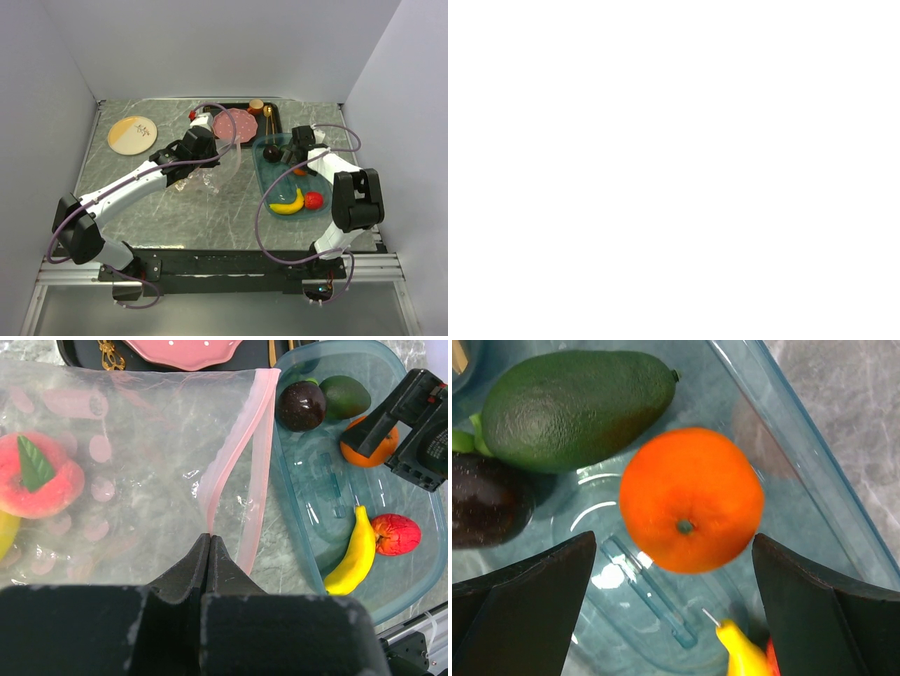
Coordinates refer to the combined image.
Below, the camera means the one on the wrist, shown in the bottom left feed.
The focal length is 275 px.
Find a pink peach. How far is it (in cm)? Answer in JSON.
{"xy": [38, 476], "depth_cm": 24.9}
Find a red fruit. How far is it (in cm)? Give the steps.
Pixel: (395, 535)
Edge pixels: (376, 537), (420, 529)
Span in pixels = √((420 − 376)² + (537 − 529)²) = 45 px
Physical span ≈ 6.4 cm
Depth = focal length × physical span ÷ span in pixels = 275 × 6.4 ÷ 45 = 39.1 cm
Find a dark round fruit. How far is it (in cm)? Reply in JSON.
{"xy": [302, 404], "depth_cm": 34.4}
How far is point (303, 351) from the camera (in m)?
0.32
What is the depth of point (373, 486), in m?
0.46
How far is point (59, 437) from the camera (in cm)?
29.4
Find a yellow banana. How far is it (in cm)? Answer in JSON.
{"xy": [350, 558], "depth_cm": 39.7}
